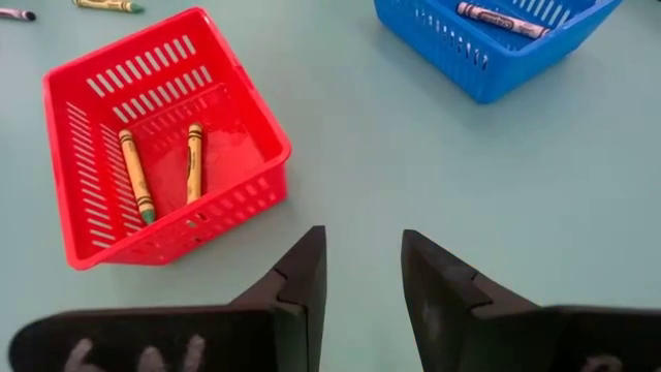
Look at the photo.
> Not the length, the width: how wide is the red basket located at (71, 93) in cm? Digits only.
11.4
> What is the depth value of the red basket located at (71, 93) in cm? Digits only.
22.2
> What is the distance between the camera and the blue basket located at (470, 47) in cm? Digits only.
20.8
